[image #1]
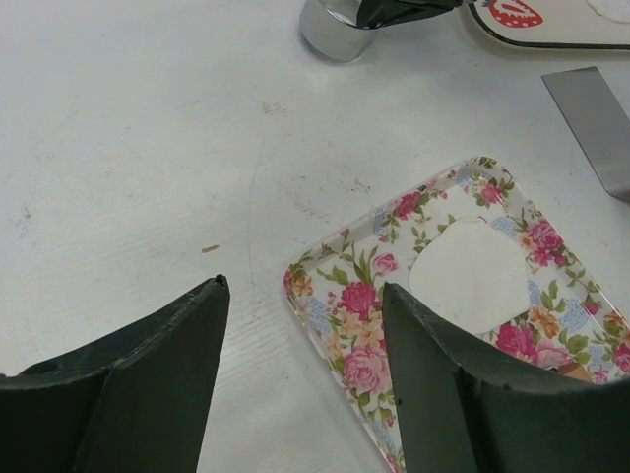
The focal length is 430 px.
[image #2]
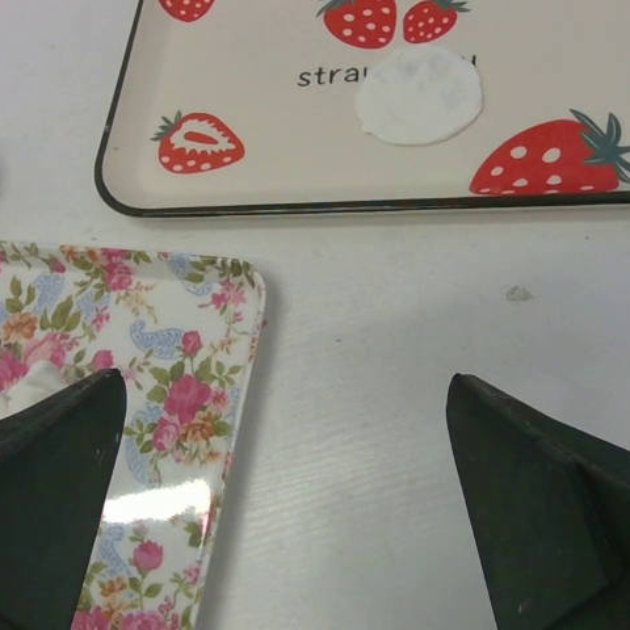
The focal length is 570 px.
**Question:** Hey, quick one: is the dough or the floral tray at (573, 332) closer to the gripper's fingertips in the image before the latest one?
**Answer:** the dough

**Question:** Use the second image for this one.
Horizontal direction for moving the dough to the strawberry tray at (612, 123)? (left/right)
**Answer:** right

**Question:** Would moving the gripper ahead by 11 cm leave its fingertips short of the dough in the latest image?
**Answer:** yes

